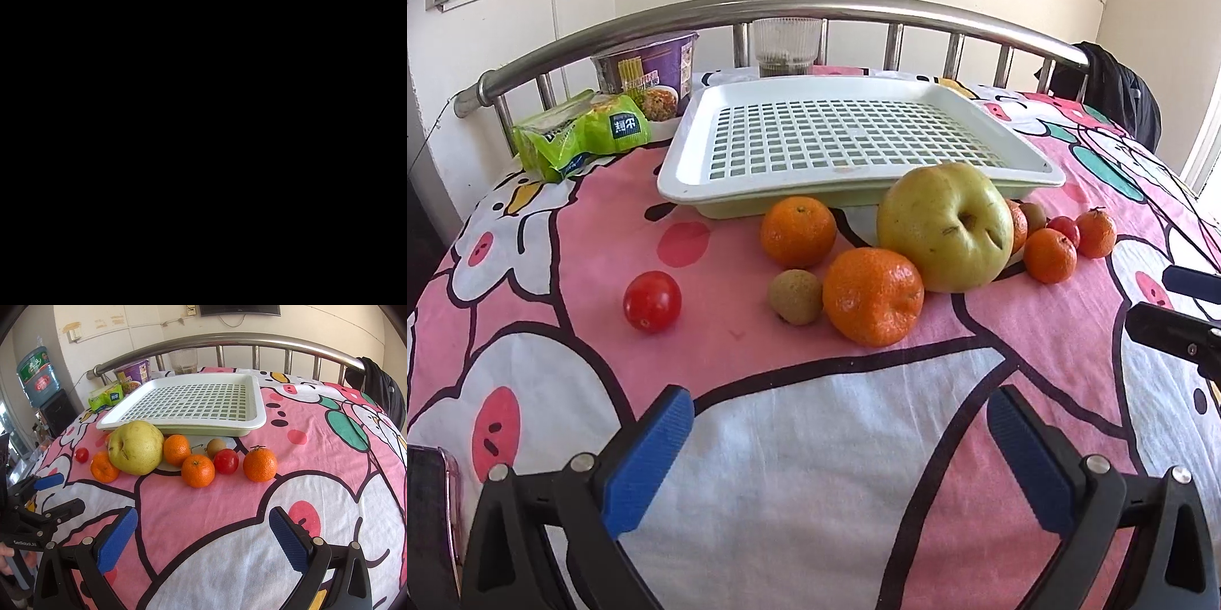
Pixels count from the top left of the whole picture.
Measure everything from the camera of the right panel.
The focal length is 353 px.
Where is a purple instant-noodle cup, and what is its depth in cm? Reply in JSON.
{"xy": [656, 66], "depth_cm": 28.3}
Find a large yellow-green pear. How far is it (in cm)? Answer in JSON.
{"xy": [945, 227], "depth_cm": 14.6}
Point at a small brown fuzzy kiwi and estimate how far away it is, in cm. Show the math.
Pixel: (794, 295)
Opposite edges: (794, 270), (794, 325)
Span in the image = 325 - 270 = 55 px
Real span ≈ 2.6 cm
Depth = focal length * real span / span in the image = 353 * 2.6 / 55 = 16.7 cm
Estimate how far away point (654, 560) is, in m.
0.088
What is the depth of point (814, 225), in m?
0.182
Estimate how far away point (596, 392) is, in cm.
13.3
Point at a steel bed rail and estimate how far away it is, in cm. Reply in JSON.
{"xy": [786, 6], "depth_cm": 45.4}
